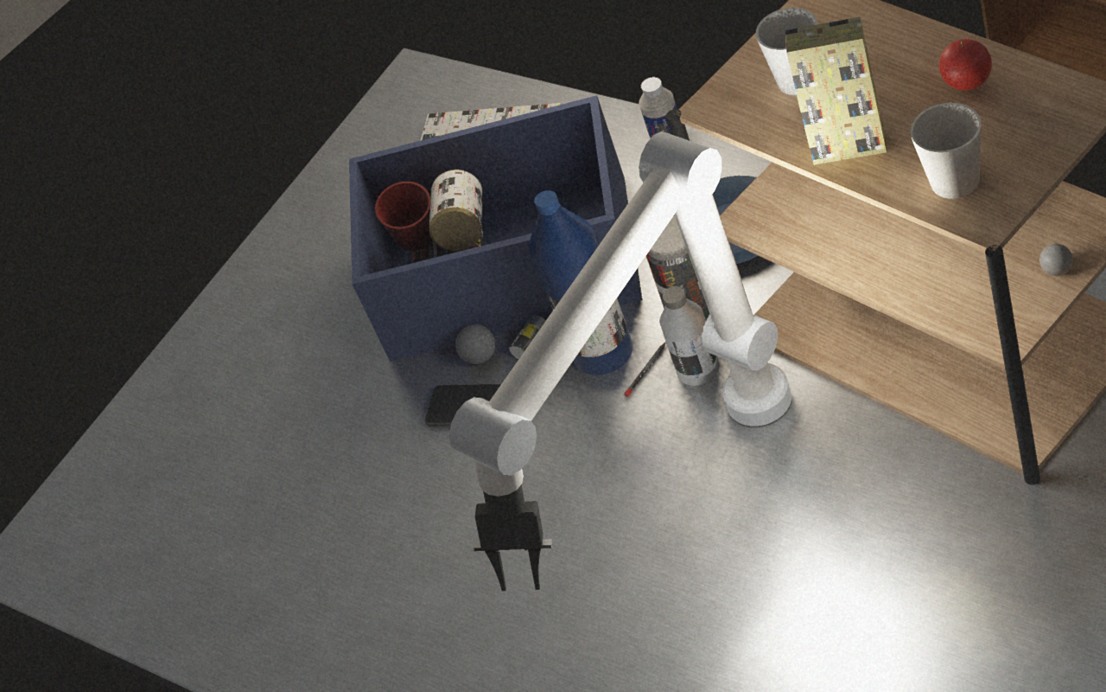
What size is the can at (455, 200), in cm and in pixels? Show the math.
True size ~ 12.2 cm
Edges: (455, 170), (455, 251)
Size in pixels = 251 - 170 = 81 px
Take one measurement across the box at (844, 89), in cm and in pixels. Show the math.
True size ~ 8.9 cm
Edges: (798, 99), (874, 83)
Size in pixels = sqrt((874 - 798)**2 + (99 - 83)**2) = 78 px
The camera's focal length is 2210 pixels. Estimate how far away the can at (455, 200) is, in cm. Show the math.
Distance = focal length * true size / size in pixels = 2210 * 12.2 / 81 = 332.9 cm
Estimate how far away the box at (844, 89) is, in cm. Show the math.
Distance = focal length * true size / size in pixels = 2210 * 8.9 / 78 = 252.2 cm
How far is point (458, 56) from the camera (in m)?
4.975
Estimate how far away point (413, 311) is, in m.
3.138
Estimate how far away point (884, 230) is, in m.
2.825
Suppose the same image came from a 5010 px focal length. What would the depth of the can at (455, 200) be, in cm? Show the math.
Distance = focal length * true size / size in pixels = 5010 * 12.2 / 81 = 754.6 cm
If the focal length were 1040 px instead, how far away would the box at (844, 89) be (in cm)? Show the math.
Distance = focal length * true size / size in pixels = 1040 * 8.9 / 78 = 118.7 cm
